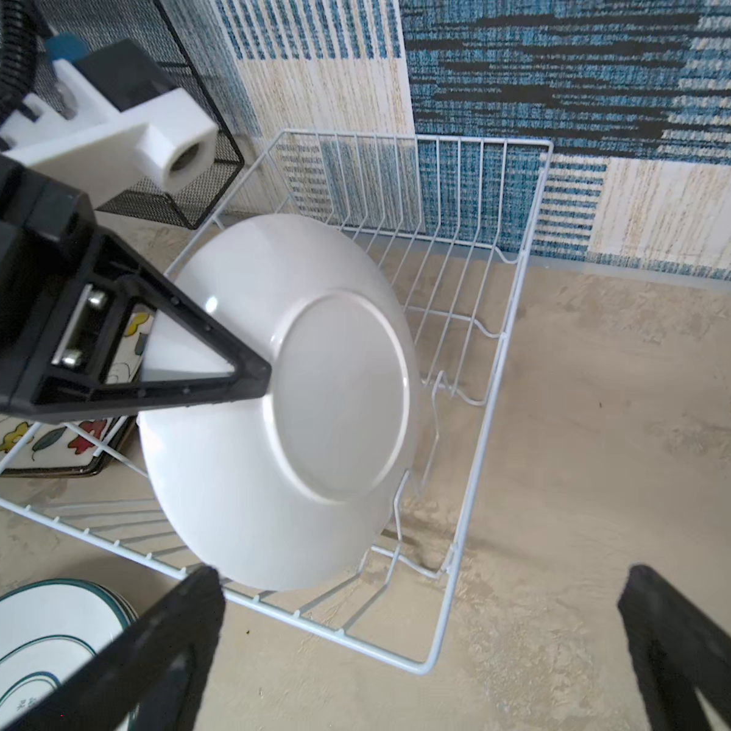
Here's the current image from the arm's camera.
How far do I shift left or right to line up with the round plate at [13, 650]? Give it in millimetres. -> left by 328 mm
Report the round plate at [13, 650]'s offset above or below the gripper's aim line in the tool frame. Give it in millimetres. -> down by 250 mm
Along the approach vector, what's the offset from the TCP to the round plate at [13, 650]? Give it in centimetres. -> 13.1 cm
